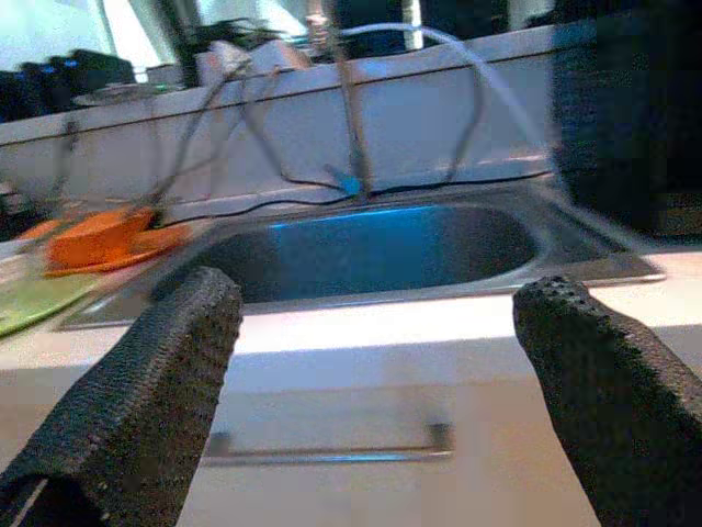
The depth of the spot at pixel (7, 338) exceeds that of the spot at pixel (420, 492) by 76 millimetres.
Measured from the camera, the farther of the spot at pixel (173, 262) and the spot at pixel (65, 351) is the spot at pixel (173, 262).
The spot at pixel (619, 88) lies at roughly 407 millimetres from the camera.
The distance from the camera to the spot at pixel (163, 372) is 65 millimetres.
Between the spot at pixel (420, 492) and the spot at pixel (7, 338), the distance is 405 millimetres.
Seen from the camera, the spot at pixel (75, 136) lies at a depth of 824 millimetres.
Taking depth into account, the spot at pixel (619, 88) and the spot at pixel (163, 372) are 472 millimetres apart.
